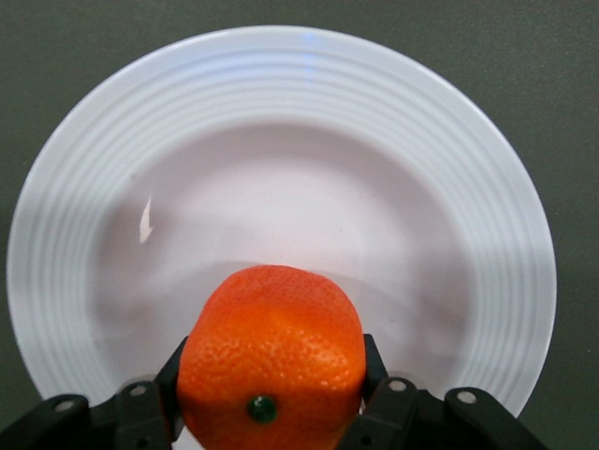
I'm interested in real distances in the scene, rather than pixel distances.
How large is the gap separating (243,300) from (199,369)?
2.5 centimetres

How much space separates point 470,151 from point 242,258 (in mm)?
104

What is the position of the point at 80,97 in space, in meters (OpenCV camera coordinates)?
(-0.100, -0.059, 0.161)

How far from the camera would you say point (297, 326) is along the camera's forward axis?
0.368 ft

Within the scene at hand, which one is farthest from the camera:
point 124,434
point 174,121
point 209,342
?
point 174,121

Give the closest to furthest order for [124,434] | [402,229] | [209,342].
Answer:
[124,434], [209,342], [402,229]

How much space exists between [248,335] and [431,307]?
0.289 ft

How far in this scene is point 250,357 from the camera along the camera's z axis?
107 millimetres

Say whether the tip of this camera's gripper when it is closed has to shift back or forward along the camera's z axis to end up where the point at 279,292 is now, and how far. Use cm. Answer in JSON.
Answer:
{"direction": "back", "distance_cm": 4.2}

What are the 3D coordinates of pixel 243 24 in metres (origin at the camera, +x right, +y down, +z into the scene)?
(-0.025, -0.086, 0.152)

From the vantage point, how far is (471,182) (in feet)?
0.452

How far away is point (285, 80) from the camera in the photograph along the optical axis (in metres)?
0.131

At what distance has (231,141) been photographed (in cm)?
14.3

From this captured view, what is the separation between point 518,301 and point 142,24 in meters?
0.194

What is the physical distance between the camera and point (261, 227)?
0.162 m

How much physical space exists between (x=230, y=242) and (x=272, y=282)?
0.145 feet

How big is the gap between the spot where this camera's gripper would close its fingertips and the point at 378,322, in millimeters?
50

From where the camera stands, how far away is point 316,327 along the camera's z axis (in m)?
0.114

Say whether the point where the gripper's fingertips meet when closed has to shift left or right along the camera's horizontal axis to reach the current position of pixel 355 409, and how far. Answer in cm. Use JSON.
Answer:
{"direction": "right", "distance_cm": 2.7}

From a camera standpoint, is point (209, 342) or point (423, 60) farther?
point (423, 60)

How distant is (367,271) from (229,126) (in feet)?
0.281

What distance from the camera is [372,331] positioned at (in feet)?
0.558

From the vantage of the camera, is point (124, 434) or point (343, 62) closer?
point (124, 434)

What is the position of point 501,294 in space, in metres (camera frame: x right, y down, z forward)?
(0.081, 0.027, 0.147)

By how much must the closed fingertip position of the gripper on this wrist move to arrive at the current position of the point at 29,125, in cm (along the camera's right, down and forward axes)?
(-11.5, -11.0, 0.1)

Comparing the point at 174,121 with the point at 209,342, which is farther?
the point at 174,121

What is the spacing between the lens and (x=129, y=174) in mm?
140
